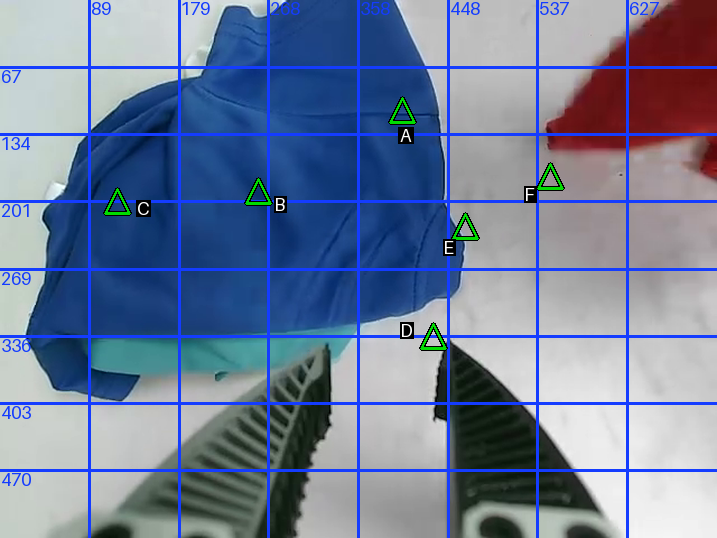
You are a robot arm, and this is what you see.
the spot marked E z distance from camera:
11.3 in
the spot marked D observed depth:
11.4 in
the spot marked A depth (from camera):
10.3 in
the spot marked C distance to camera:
10.3 in
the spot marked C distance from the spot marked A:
6.1 in
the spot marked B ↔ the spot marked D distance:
5.0 in
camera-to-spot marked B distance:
10.3 in
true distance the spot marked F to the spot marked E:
2.1 in
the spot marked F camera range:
10.9 in
